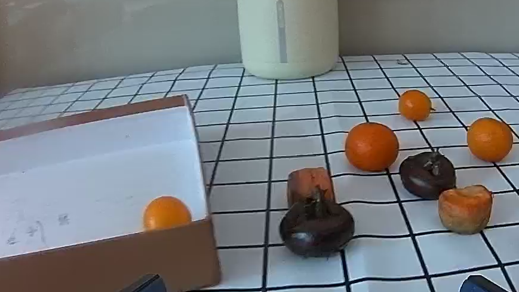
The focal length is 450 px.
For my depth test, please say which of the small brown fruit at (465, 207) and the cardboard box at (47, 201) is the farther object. the cardboard box
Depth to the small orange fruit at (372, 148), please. 33.9 cm
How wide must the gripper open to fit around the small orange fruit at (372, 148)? 4.2 cm
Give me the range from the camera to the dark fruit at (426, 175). 31.0 cm
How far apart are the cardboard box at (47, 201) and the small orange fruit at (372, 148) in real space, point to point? 27.1 cm
